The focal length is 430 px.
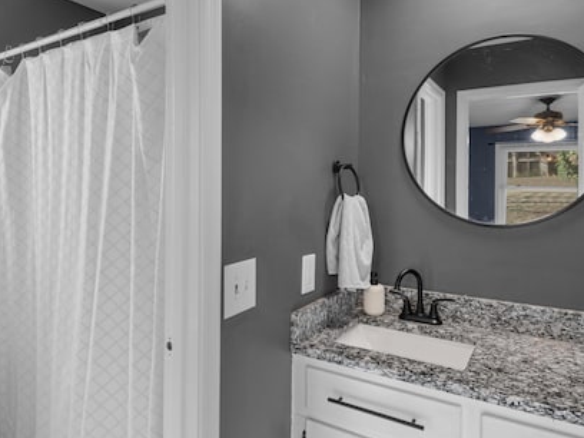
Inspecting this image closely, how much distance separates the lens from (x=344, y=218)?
162 centimetres

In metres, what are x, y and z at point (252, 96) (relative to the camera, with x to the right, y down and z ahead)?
(-0.11, -0.34, 1.20)

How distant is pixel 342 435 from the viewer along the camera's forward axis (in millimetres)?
1354

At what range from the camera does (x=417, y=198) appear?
1745mm

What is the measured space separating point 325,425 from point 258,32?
3.95 ft

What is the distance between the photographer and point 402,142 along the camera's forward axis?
1.75m

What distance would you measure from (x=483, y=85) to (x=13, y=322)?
2.30 meters

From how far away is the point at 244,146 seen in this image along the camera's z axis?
3.86ft

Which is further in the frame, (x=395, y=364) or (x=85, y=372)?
(x=85, y=372)

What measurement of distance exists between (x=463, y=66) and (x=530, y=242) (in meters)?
0.69

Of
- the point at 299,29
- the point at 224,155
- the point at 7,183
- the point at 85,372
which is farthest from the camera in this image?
the point at 7,183

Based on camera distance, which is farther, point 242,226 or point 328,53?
point 328,53

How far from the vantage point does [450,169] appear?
5.51ft

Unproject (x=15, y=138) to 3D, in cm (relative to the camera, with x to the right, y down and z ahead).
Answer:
(-131, -38, 199)

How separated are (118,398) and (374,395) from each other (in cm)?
93

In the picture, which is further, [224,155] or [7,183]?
[7,183]

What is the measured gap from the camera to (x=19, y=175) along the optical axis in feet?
6.59

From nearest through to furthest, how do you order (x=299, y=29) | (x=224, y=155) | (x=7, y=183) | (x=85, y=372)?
(x=224, y=155), (x=299, y=29), (x=85, y=372), (x=7, y=183)

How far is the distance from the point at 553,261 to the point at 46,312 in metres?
2.02

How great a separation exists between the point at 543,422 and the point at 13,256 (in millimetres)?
2154

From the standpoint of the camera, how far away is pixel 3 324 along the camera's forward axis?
2.08 metres

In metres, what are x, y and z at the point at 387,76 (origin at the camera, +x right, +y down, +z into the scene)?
(0.39, -0.59, 1.77)

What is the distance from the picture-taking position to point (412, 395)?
123cm
